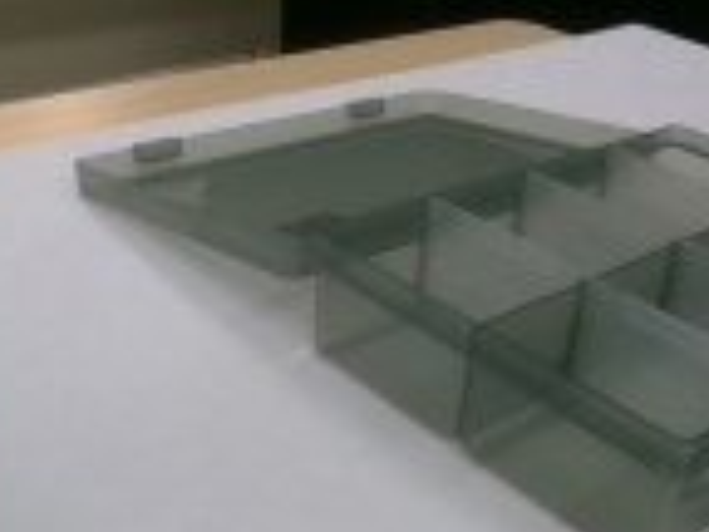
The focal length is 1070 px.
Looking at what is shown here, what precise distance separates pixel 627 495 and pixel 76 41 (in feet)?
5.56

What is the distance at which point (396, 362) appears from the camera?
0.30 metres

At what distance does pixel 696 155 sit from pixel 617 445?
20.7 centimetres

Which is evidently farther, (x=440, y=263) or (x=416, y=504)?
(x=440, y=263)

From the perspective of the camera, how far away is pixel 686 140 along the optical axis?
42.9 centimetres

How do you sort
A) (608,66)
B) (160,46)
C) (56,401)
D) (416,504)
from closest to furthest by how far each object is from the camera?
(416,504) < (56,401) < (608,66) < (160,46)

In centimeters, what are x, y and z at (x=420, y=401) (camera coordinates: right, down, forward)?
(1.9, 3.9, 30.1)

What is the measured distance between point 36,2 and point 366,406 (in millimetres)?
1576

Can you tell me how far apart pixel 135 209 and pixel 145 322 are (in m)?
0.08

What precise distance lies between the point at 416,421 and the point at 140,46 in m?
1.71

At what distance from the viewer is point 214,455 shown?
282mm

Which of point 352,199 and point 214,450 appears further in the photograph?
point 352,199

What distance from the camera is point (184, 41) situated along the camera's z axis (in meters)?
1.98

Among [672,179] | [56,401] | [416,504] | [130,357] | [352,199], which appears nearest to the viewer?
[416,504]

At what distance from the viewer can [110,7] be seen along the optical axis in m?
1.83

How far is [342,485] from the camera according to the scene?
0.28m

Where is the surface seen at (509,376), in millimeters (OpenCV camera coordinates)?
(39, 28, 266)

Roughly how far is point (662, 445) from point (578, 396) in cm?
2.3

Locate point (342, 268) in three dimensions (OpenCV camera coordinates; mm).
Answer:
(-4, 1, 306)

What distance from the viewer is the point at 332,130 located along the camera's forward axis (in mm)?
501

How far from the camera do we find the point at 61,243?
1.239 ft

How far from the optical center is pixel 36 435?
0.923 ft

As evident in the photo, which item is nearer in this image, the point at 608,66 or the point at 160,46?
the point at 608,66
